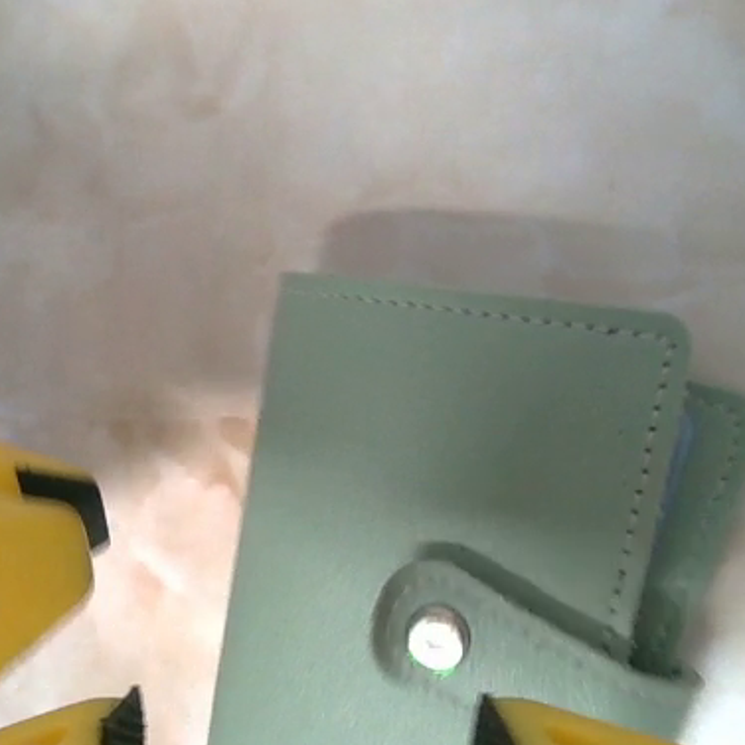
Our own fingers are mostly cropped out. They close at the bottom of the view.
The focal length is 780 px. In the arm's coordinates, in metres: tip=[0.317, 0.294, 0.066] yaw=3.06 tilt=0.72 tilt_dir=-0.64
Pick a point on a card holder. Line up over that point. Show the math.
Card holder: pixel (467, 453)
Spot straight below the gripper: (438, 654)
Error right in the image ≈ 0.002 m
Error up in the image ≈ 0.031 m
Image right, in the arm's axes = (cos(yaw), sin(yaw)) = (cos(3.06), sin(3.06)) = (-0.997, 0.082)
Image up, in the arm's axes = (-sin(yaw), cos(yaw)) = (-0.082, -0.997)
Move = error right × image right + error up × image up = 0.002 × (-0.997, 0.082) + 0.031 × (-0.082, -0.997) = (-0.005, -0.031) m
Target = tip + move = (0.317, 0.294) + (-0.005, -0.031) = (0.312, 0.263) m
Length of the move = √((-0.005)² + (-0.031)²) = 0.031 m
Lined up to begin with (within 0.02 m)? 0.031 ≥ 0.02, so no
